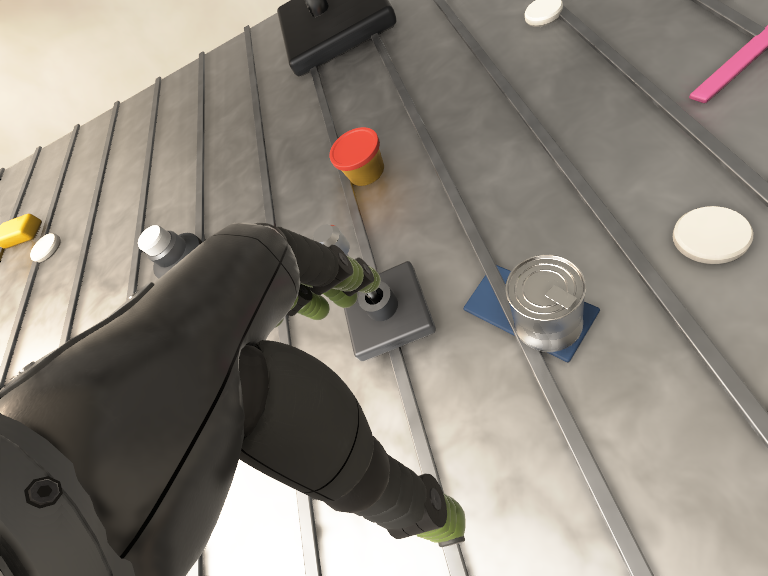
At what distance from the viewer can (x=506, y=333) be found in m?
0.471

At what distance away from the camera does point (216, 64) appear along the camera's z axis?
1.080 m

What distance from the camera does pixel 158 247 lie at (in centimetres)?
67.5

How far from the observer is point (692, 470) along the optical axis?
0.357 meters

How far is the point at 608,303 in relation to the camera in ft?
1.467

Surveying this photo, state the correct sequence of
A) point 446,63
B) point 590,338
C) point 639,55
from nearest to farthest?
point 590,338
point 639,55
point 446,63

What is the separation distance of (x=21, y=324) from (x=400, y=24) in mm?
962

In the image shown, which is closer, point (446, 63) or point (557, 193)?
point (557, 193)

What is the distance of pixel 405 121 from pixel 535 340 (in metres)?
0.453

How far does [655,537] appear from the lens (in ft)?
1.132

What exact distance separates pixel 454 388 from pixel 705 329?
0.249 metres

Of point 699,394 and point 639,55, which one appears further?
point 639,55

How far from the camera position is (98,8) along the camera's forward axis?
1.519m

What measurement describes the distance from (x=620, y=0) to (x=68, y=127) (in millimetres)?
2102

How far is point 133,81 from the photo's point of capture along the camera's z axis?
1737 millimetres

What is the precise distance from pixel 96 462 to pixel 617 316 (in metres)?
0.472

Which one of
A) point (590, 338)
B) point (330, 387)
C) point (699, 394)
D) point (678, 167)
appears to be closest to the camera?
point (330, 387)

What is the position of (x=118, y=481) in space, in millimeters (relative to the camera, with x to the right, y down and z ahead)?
(-40, 29, 63)

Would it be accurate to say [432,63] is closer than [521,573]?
No

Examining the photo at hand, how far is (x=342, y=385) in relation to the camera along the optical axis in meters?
0.110

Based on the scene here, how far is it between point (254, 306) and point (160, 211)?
862 millimetres

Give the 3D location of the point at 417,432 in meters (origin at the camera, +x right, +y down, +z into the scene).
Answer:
(0.036, 0.153, 0.446)

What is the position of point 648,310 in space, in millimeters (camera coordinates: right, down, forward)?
(270, 23, 430)
